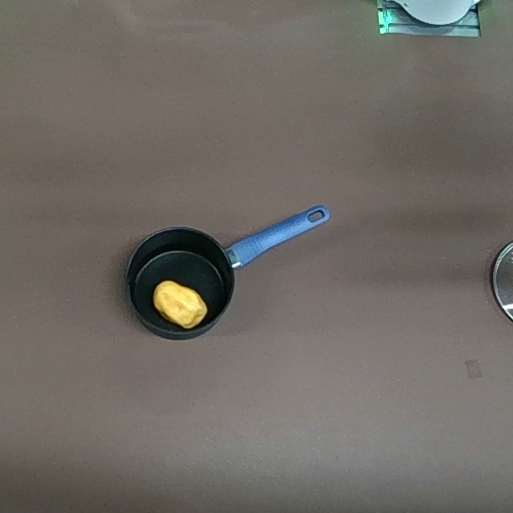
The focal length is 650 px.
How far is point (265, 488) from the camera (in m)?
0.986
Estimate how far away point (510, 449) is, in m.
1.001
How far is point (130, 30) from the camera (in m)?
1.230
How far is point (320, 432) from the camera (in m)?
1.010
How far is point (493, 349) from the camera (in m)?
1.050
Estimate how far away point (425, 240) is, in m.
1.113
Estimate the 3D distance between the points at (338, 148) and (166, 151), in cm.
31.2
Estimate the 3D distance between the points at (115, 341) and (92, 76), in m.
0.502
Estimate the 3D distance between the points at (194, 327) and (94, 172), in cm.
34.2
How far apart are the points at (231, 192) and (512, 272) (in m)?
0.490
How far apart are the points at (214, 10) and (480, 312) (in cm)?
73.0
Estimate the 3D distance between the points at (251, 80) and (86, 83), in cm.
30.8
